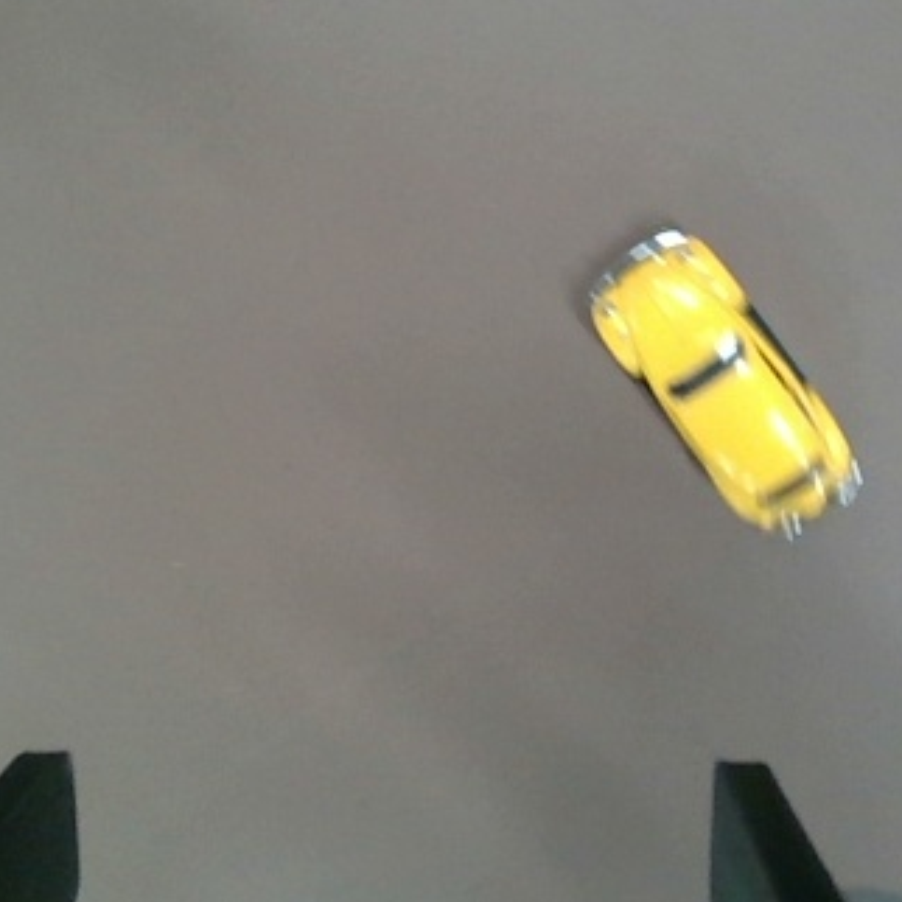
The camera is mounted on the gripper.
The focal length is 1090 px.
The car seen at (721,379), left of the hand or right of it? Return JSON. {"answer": "right"}
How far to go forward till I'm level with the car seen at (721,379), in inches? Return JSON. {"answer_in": 7.4}
